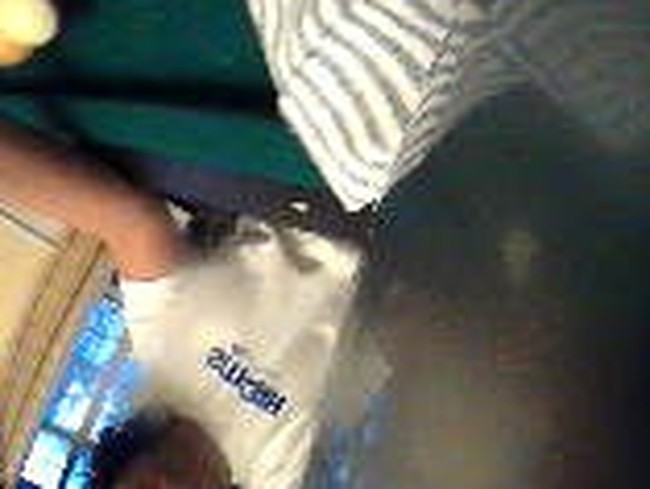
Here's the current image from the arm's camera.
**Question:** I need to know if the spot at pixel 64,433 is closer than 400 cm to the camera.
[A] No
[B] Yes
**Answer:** B

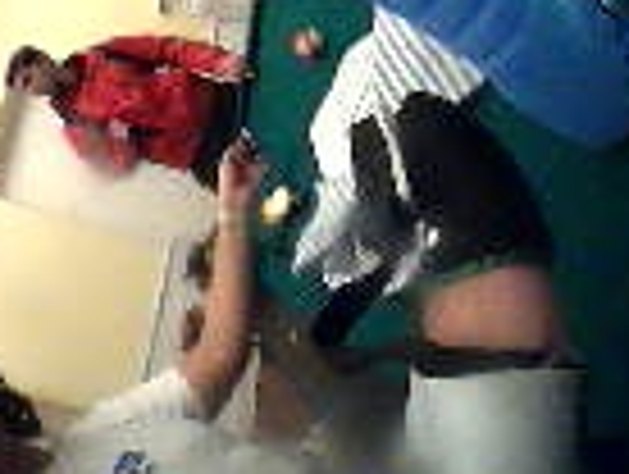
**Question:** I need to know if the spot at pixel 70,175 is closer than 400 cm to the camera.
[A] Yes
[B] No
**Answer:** A

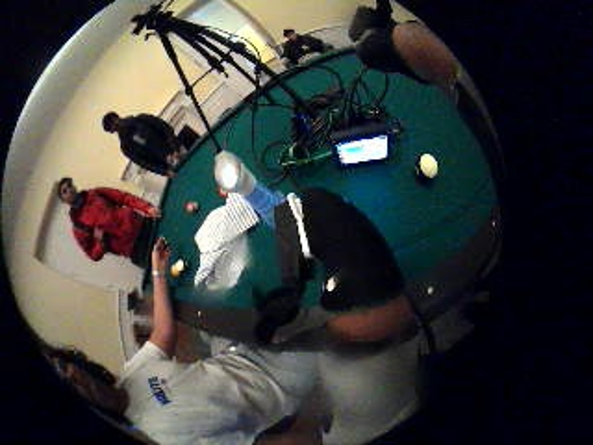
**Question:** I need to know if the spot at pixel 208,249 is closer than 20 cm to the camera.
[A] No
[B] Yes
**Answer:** A

